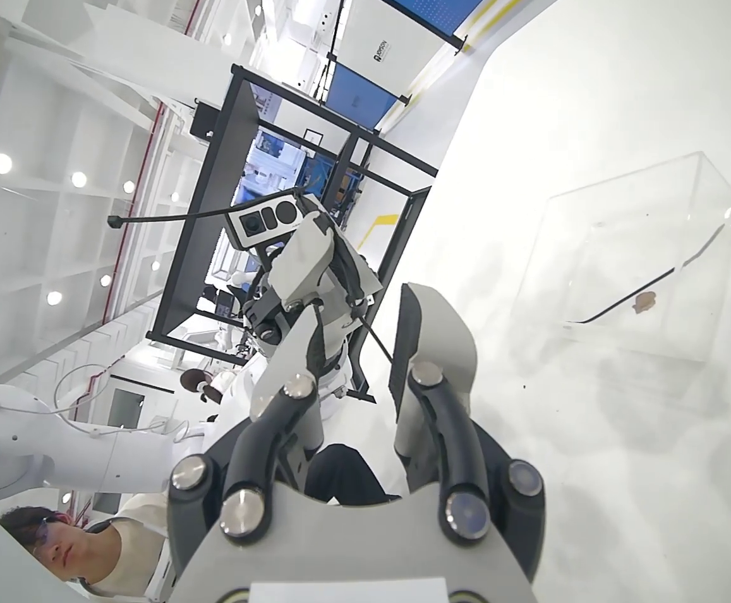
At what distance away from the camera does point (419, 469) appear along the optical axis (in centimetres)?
7.8

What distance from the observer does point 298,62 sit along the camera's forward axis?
416.7 cm

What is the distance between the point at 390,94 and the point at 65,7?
3.145 meters

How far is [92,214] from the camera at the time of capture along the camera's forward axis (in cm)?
346.3

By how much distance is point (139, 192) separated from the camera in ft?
11.944

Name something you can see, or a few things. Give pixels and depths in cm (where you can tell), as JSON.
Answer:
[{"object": "tie", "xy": [383, 349]}, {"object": "clear box", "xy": [646, 254]}, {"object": "small tan scrap", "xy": [646, 301], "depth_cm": 17.4}]

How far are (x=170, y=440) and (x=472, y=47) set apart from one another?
3.417m

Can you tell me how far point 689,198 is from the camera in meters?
0.165

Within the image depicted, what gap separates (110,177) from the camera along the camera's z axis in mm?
3517

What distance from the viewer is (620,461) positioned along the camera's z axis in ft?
0.528

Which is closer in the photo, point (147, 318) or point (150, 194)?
point (150, 194)

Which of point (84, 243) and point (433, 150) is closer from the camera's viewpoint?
point (433, 150)

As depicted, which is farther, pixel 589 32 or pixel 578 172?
pixel 589 32

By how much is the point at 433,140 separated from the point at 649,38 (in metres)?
2.571

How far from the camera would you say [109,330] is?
372.3 cm

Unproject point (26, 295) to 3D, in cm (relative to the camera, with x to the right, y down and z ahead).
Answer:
(-346.1, -4.8, 289.5)

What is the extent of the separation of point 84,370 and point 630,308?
4792 mm

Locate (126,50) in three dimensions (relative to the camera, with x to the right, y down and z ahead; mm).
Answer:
(-2232, -2319, 2542)
